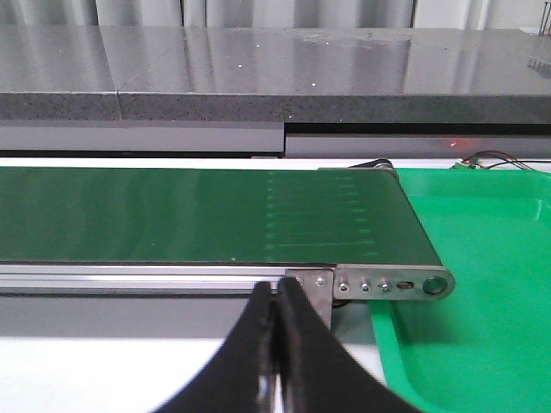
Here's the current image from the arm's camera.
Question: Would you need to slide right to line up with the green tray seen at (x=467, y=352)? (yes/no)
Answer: Yes.

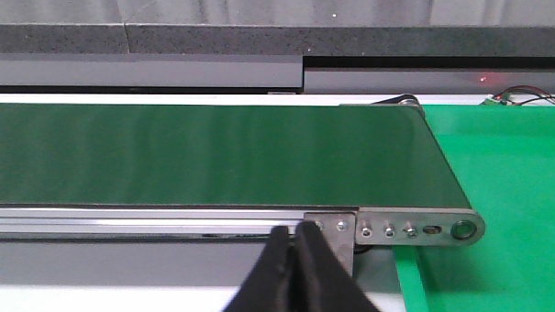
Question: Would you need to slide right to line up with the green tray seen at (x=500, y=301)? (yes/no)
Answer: Yes.

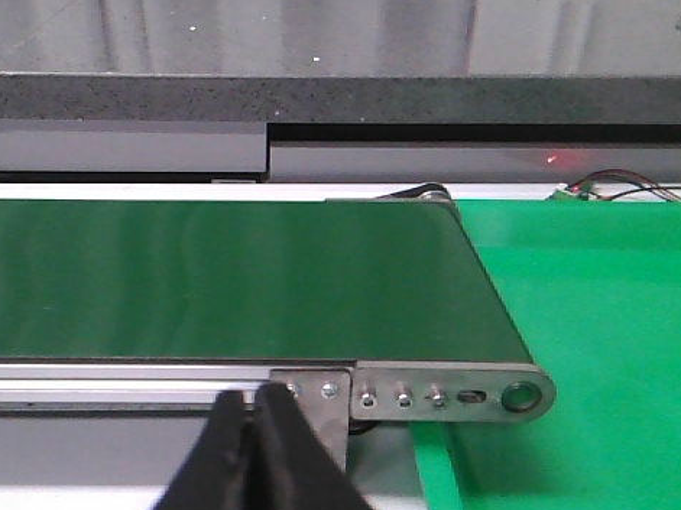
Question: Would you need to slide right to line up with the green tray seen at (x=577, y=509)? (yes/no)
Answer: Yes.

